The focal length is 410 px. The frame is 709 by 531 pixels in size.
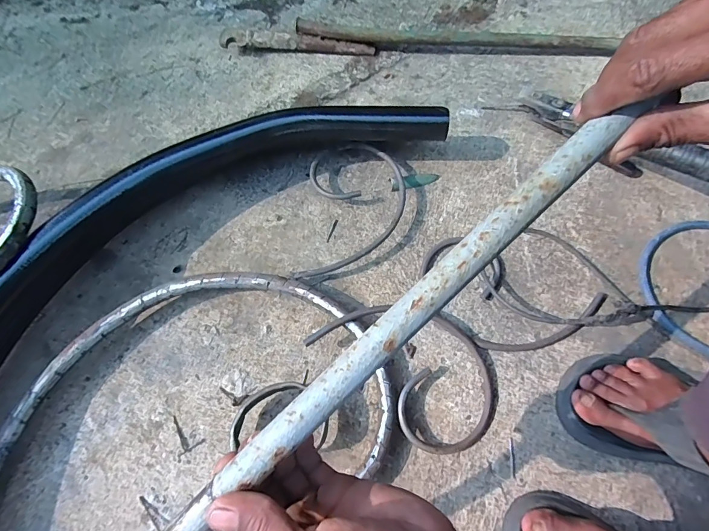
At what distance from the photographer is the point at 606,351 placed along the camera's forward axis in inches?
19.71

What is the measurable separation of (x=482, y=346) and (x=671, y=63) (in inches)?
14.40

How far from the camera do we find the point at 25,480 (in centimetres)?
45.6

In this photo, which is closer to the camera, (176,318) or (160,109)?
(176,318)

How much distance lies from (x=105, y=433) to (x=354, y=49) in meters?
0.66

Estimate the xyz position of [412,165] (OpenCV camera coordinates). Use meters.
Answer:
(0.086, -0.151, 0.608)

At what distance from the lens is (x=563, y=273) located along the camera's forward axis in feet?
1.77

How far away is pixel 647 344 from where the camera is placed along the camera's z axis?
506mm

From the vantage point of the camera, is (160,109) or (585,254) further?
(160,109)

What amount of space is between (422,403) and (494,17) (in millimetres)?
683

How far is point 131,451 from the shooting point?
18.27 inches

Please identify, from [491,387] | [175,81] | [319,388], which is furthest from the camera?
[175,81]

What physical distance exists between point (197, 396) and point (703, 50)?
52.5cm

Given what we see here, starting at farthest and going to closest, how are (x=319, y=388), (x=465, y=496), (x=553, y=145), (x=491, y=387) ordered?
(x=553, y=145), (x=491, y=387), (x=465, y=496), (x=319, y=388)

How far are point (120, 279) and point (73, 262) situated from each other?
75mm

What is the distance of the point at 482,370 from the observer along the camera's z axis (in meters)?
0.49

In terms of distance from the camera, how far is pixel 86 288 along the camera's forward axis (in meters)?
0.54

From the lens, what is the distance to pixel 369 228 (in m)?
0.57

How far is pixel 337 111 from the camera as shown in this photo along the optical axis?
0.54 metres

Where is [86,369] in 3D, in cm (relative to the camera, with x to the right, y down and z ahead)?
(-33.0, 12.8, 50.0)

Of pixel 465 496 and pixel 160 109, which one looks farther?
pixel 160 109

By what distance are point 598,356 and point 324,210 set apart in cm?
39.7

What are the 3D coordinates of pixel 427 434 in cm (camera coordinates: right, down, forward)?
(8.4, 19.4, 46.7)
